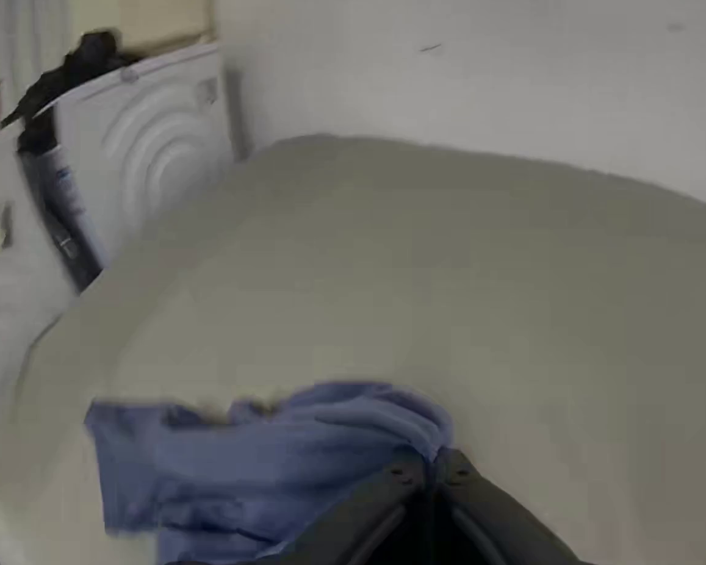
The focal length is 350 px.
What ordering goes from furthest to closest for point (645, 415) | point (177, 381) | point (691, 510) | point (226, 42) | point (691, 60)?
point (226, 42) → point (691, 60) → point (177, 381) → point (645, 415) → point (691, 510)

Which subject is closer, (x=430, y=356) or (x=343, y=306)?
(x=430, y=356)

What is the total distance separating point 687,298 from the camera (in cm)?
35.1

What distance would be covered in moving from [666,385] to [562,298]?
0.576 ft

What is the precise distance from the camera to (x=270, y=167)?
2.825ft

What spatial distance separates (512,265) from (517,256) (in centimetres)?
2.8

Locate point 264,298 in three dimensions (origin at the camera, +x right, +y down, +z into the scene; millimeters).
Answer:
(-118, 20, 456)

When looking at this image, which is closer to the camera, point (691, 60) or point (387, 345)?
point (387, 345)

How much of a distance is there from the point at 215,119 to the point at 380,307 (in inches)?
34.10

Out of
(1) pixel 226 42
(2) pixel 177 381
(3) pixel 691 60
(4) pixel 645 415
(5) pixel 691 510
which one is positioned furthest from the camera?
(1) pixel 226 42

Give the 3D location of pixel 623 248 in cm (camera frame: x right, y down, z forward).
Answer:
(45.8, -7.0, 46.6)

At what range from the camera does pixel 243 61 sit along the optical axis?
0.99 metres

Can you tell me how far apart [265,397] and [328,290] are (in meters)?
0.17

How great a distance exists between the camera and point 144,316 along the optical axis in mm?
460

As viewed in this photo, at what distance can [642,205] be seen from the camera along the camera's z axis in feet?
1.96

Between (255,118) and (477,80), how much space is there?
0.73m

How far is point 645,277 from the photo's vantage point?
1.307 ft

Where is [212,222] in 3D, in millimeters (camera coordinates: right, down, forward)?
(-279, -119, 653)

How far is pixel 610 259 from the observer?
445mm

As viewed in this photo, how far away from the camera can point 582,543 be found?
176mm

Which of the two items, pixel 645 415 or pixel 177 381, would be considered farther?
pixel 177 381

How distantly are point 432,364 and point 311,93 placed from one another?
0.96 metres

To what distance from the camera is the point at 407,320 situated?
1.299 ft
